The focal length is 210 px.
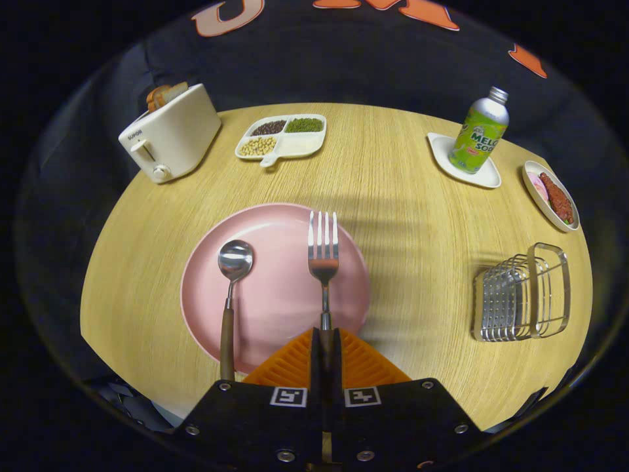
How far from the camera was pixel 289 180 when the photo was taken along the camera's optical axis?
32.1cm

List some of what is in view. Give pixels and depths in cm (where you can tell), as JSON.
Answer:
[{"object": "fork", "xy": [323, 252], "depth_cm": 18.0}, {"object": "table", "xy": [413, 197], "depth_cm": 28.6}, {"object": "wire cutlery holder", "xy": [521, 295]}, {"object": "pink plate", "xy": [276, 288], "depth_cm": 23.0}, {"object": "spoon", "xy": [233, 275], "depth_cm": 23.0}]

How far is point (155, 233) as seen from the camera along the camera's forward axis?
293 millimetres

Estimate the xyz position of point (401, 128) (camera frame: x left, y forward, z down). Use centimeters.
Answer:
(-18.6, 38.6, -27.4)

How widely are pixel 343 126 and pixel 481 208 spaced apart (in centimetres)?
32.7

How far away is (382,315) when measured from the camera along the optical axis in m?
0.21

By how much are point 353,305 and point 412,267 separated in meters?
0.09

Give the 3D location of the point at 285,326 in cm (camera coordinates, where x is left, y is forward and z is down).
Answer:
(3.2, 20.8, 11.0)

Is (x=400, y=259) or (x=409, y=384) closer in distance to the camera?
(x=409, y=384)

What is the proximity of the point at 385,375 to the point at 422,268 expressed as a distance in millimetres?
187

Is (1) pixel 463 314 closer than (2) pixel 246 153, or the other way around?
(1) pixel 463 314

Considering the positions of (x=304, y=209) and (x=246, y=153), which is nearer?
(x=304, y=209)

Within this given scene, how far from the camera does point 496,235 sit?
0.779 feet

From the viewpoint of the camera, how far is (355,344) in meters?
0.11

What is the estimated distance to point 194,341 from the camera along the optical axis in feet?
0.68

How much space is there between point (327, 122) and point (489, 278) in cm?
44.7

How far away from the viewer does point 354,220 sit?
0.901ft

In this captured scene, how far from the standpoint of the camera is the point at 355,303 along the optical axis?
0.20m
